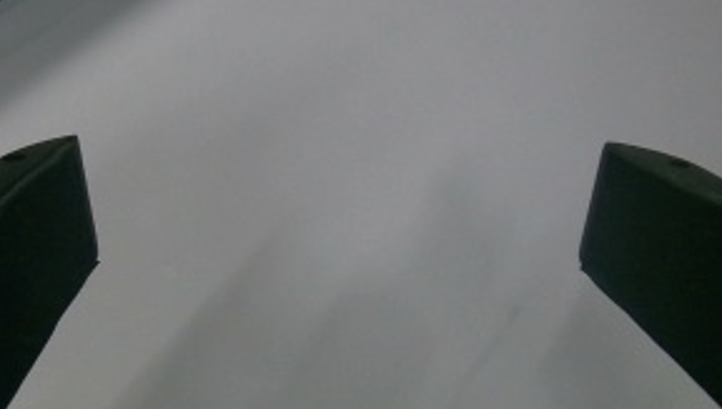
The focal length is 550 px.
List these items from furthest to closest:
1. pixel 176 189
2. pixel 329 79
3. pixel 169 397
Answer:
pixel 329 79, pixel 176 189, pixel 169 397

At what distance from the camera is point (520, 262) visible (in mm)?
142

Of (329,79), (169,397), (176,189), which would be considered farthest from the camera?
(329,79)

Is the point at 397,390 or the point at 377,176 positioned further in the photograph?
the point at 377,176

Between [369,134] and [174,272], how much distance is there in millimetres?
66

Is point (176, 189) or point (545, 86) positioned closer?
point (176, 189)

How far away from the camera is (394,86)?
0.545ft

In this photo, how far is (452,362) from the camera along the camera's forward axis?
0.423 ft

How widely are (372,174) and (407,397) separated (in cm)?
5.8

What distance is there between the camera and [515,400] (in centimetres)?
12.6

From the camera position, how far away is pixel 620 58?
6.91 inches

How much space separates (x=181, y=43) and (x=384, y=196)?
0.09 m

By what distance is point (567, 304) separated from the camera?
13.7 cm

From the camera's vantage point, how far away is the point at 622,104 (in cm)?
16.7

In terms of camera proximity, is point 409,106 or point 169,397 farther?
point 409,106

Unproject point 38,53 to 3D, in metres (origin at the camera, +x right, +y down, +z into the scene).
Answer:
(-0.106, -0.049, 0.166)

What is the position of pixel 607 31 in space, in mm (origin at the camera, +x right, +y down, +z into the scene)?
(79, -56, 181)

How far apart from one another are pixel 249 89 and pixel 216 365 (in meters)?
0.08

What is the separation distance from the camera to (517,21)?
181mm

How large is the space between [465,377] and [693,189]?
68mm

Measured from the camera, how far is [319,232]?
14.2 cm

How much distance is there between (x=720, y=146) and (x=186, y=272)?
0.15 meters

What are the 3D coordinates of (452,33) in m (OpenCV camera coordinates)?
(0.029, -0.055, 0.177)
